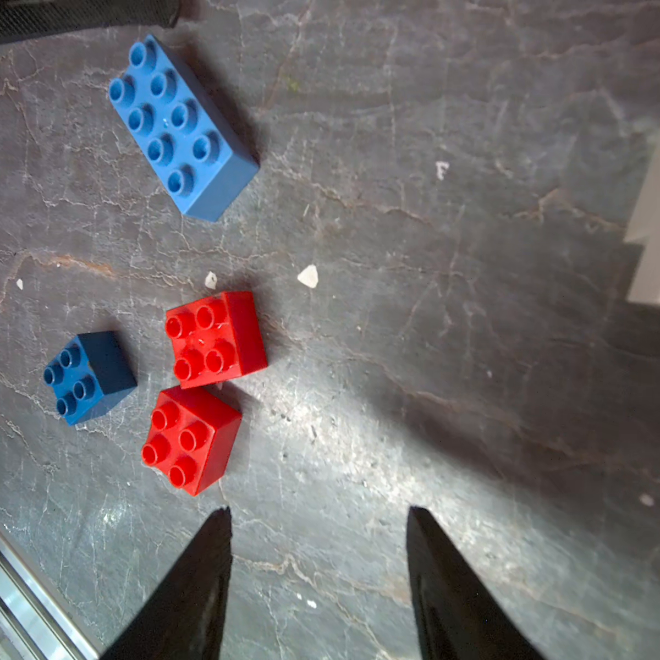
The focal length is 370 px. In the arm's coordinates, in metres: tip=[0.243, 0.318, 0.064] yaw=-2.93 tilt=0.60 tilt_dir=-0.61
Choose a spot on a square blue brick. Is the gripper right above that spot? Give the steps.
Square blue brick: at (90, 378)
Where the gripper would land: (373, 460)
Gap right in the image ≈ -0.130 m
Gap up in the image ≈ 0.023 m
Image right, in the arm's axes = (cos(yaw), sin(yaw)) = (cos(-2.93), sin(-2.93)) = (-0.978, -0.210)
Image up, in the arm's axes = (-sin(yaw), cos(yaw)) = (0.210, -0.978)
Move = gap right × image right + gap up × image up = -0.130 × (-0.978, -0.210) + 0.023 × (0.210, -0.978) = (0.132, 0.005) m
Goal = tip + move = (0.243, 0.318) + (0.132, 0.005) = (0.375, 0.323) m
Length of the move = √(0.132² + 0.005²) = 0.132 m
Lined up (within 0.02 m)? 0.132 ≥ 0.02, so no
